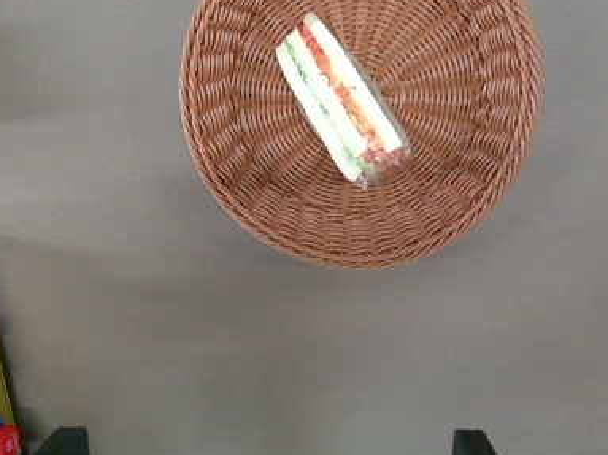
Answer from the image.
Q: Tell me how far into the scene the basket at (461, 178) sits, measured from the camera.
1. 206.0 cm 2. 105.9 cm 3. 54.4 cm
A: 3.
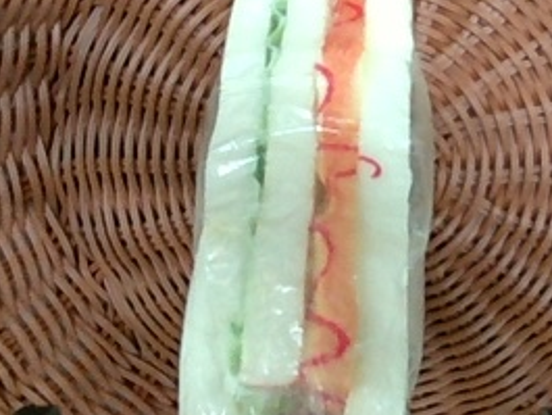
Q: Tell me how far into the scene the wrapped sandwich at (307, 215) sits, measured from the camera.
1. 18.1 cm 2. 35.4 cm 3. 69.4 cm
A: 1.
